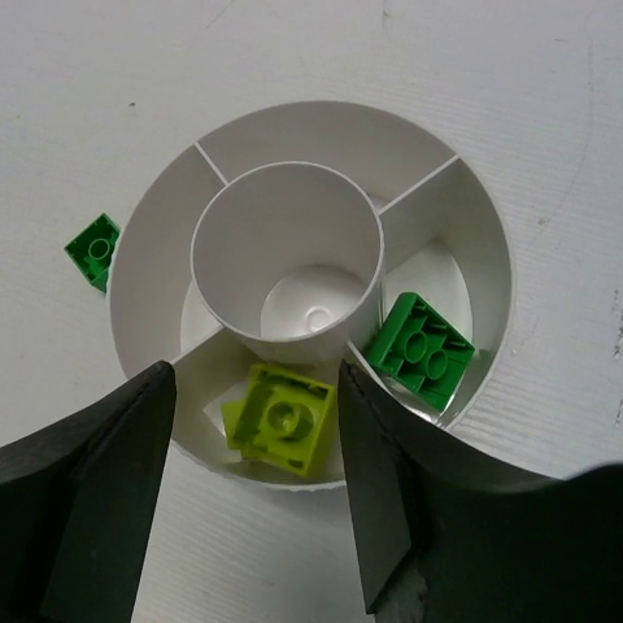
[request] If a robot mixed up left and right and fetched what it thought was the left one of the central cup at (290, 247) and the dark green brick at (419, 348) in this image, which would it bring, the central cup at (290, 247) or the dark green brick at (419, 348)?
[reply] the dark green brick
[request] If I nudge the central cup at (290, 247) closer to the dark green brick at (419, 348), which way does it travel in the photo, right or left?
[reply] right
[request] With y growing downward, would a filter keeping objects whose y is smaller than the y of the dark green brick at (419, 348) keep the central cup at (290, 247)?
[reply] yes
